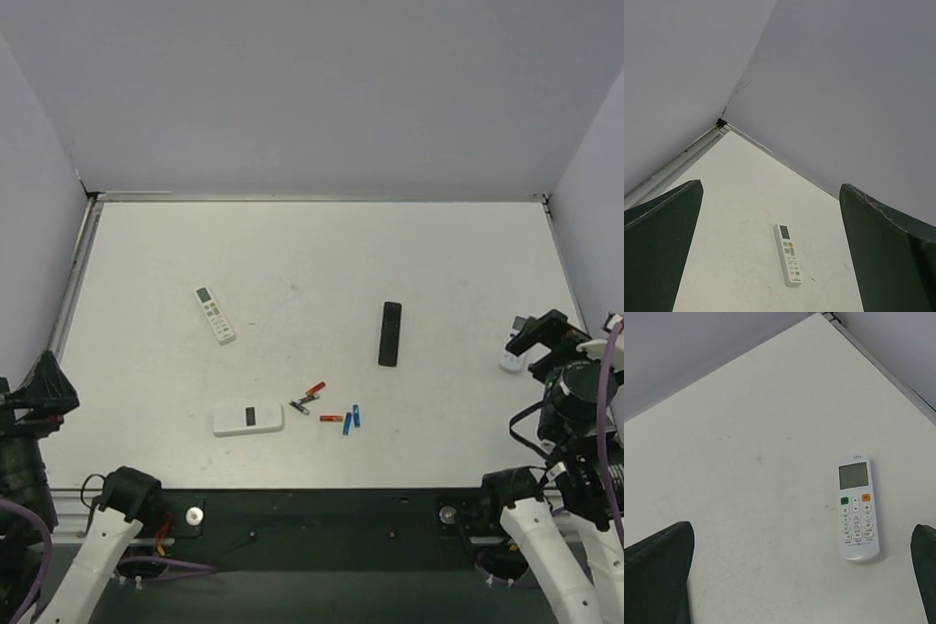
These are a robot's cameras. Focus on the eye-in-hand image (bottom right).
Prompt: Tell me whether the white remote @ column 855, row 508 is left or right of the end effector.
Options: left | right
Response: right

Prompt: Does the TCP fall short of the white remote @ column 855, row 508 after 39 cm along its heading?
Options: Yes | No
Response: No

